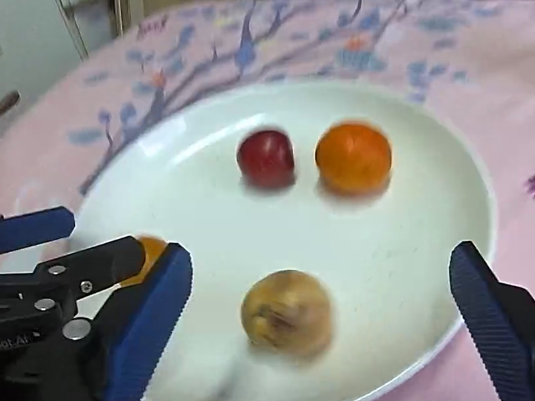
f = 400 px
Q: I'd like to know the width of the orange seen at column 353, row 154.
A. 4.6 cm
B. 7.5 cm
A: A.
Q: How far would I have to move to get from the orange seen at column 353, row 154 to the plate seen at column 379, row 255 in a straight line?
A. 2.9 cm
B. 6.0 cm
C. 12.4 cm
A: B.
